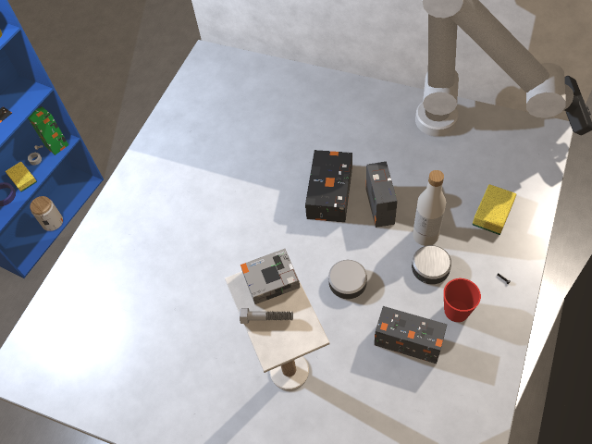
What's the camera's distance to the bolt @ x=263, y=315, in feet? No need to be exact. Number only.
4
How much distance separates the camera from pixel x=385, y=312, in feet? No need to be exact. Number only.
4
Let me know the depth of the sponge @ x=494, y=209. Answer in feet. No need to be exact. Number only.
5
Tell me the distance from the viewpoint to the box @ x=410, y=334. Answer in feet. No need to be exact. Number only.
4
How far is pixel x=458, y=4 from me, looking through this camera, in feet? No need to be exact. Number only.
4
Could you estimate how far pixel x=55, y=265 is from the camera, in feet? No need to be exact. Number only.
5
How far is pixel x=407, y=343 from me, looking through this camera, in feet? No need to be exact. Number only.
4
